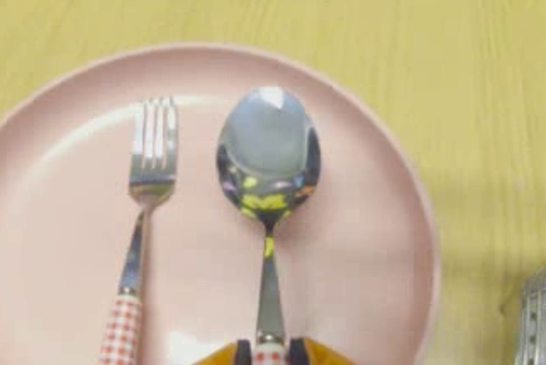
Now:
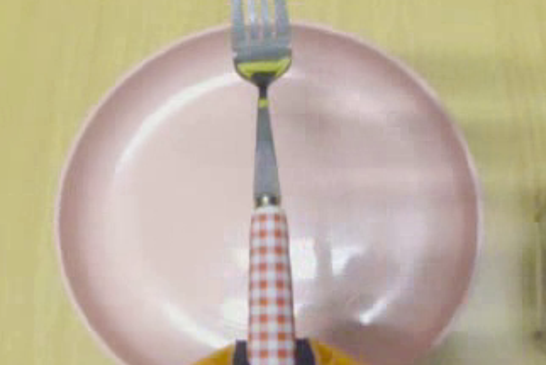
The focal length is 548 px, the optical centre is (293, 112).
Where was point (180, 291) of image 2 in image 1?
[58, 330]
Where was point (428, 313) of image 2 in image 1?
out of view
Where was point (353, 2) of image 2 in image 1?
[325, 51]
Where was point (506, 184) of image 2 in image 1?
[467, 264]
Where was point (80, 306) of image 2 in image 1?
out of view
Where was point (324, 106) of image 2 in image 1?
hidden
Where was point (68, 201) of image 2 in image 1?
out of view
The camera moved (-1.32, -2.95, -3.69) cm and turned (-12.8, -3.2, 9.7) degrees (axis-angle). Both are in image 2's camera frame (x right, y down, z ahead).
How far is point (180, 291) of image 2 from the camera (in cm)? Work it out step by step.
Match in image 1: (58, 330)
Lens distortion: too large to triangulate
Depth ≈ 24.3 cm
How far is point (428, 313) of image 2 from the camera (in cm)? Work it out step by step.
Match in image 1: out of view, so can't triangulate
Depth ≈ 22.4 cm
